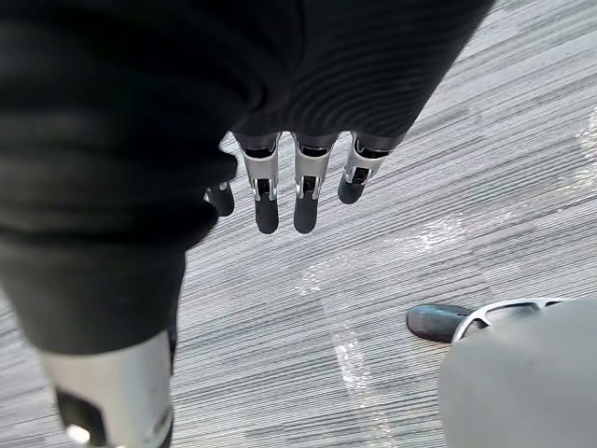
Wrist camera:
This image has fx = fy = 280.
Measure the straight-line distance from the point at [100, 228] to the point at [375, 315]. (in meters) 0.549 meters
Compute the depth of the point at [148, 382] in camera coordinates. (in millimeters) 62 millimeters
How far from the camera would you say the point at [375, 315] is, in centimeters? 53.6 centimeters
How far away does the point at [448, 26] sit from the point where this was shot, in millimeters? 52 millimeters
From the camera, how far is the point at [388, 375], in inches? 20.3 inches
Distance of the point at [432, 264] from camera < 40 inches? Yes
